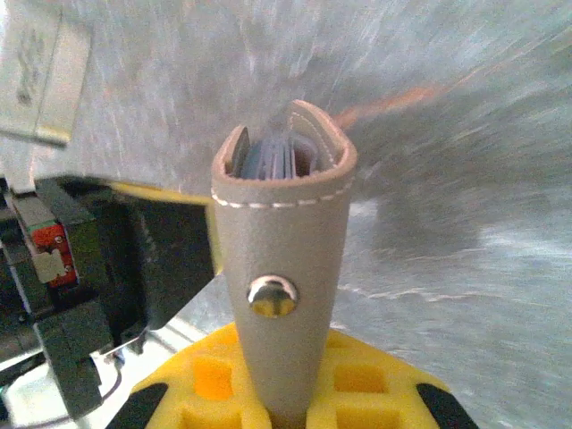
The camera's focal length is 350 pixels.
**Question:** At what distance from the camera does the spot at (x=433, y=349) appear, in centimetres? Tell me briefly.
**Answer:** Looks like 16.2 cm.

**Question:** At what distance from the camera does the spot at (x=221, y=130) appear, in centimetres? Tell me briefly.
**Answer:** Looks like 20.1 cm.

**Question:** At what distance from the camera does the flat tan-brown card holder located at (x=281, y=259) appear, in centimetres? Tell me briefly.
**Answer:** Looks like 4.8 cm.

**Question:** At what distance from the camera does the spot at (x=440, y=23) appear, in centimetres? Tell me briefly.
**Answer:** Looks like 12.0 cm.

